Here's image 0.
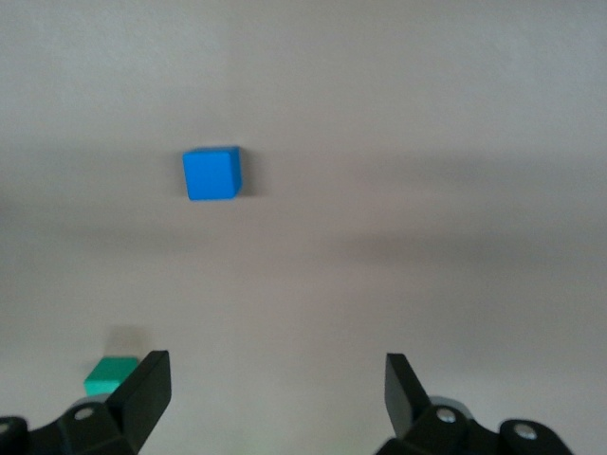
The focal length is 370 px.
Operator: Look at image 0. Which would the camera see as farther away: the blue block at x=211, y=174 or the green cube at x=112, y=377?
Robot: the green cube
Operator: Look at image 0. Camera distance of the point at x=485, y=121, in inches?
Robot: ~15.8 in
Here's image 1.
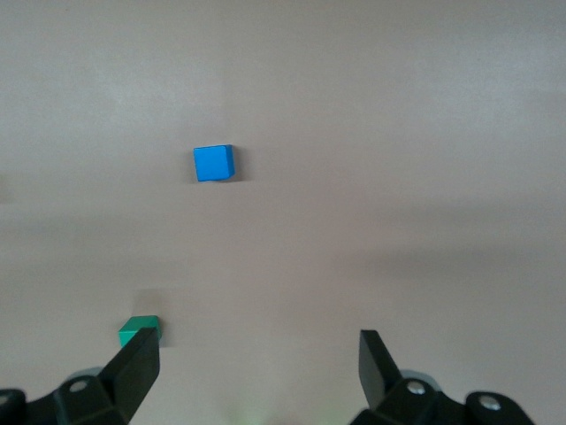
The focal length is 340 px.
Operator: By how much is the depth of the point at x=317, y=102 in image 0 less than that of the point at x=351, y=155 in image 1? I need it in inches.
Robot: 5.9 in
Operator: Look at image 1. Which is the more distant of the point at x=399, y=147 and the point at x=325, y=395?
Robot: the point at x=325, y=395
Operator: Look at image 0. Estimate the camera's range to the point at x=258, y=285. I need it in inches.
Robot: ~18.7 in
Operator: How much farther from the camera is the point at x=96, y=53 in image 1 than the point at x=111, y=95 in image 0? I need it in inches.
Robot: 4.9 in
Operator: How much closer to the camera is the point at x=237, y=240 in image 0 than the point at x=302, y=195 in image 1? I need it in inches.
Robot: 4.2 in
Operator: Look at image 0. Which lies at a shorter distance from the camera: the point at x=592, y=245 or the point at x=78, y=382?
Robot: the point at x=592, y=245
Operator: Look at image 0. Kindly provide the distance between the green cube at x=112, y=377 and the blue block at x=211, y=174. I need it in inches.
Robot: ~12.7 in
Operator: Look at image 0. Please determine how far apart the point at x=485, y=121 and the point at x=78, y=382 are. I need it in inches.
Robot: ~25.5 in
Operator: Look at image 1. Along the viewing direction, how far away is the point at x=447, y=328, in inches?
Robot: ~24.0 in
